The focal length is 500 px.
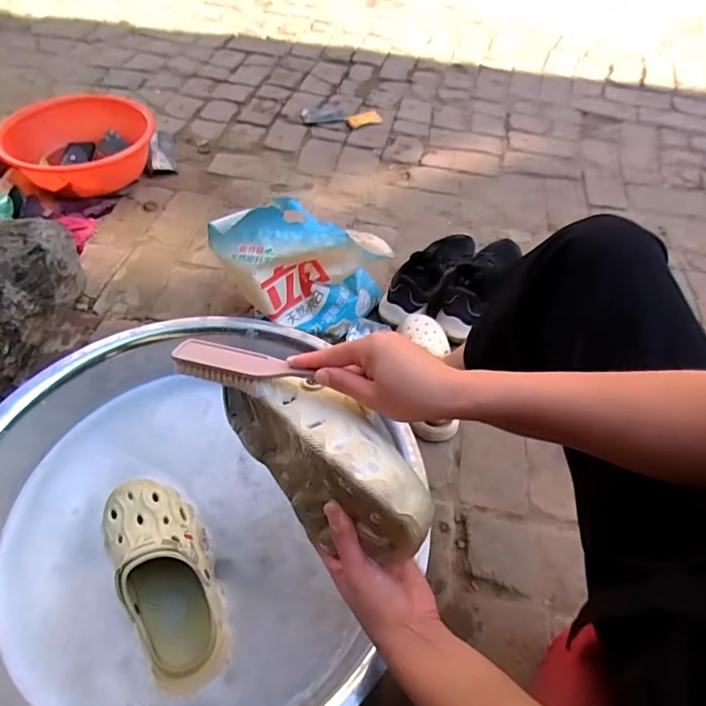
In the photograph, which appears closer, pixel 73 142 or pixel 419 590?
pixel 419 590

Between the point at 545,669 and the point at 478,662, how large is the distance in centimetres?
31.4

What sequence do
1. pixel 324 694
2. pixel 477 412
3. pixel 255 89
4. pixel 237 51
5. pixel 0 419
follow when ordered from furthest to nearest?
pixel 237 51 > pixel 255 89 > pixel 0 419 > pixel 324 694 > pixel 477 412

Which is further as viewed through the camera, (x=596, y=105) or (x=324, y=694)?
(x=596, y=105)

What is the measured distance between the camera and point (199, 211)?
1271mm

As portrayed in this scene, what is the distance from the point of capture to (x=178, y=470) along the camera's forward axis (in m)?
0.762

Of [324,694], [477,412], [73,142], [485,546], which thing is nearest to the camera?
[477,412]

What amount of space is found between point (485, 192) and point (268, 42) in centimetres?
115.7

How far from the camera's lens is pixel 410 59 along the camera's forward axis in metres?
1.867

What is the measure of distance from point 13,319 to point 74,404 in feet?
0.700

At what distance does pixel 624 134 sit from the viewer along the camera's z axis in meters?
1.657

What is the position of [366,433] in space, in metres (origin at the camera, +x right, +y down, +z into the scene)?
(0.012, 0.069, 0.423)

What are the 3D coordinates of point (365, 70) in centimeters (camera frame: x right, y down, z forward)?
(4.4, -98.6, 173.2)

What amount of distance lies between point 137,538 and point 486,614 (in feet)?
1.619

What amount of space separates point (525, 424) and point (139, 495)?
1.739 feet

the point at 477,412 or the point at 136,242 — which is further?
the point at 136,242

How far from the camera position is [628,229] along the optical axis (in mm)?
501

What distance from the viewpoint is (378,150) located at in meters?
1.442

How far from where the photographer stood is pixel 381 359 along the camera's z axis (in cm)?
41.4

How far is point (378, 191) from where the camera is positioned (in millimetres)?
1356

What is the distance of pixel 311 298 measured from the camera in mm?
948

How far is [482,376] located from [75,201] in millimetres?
1208

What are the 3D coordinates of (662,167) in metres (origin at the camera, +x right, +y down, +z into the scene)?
(0.946, -0.565, 1.513)
